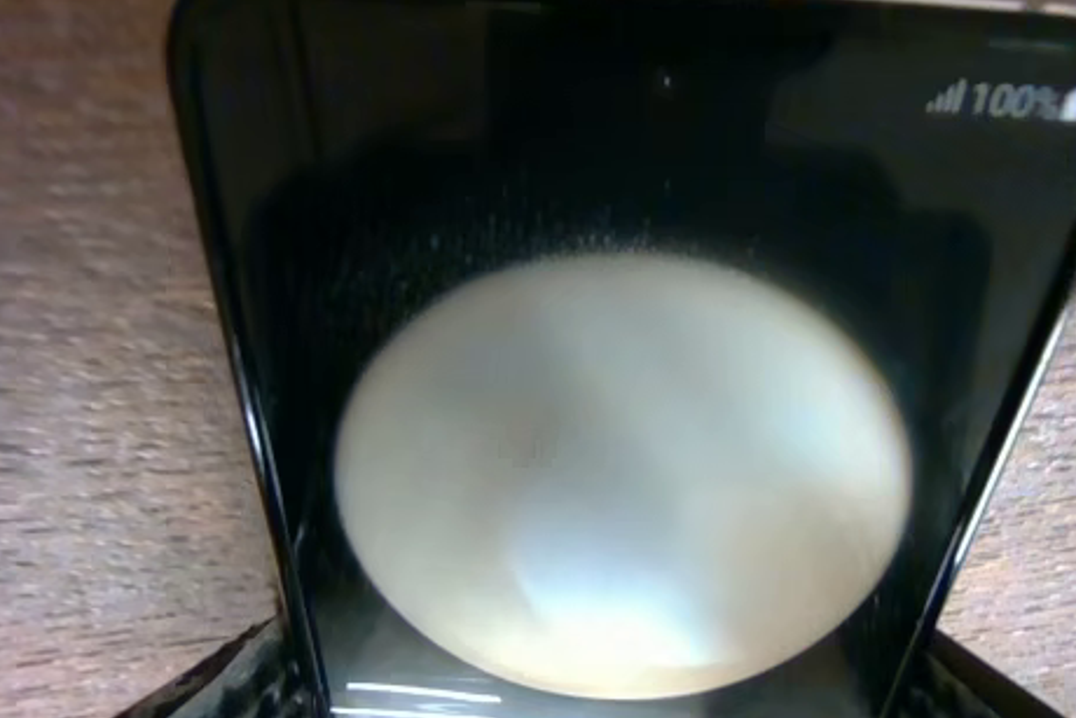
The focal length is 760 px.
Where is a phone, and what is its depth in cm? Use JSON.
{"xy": [852, 139], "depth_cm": 5.7}
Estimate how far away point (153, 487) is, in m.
0.081
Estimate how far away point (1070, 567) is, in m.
0.112
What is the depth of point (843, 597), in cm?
7.5
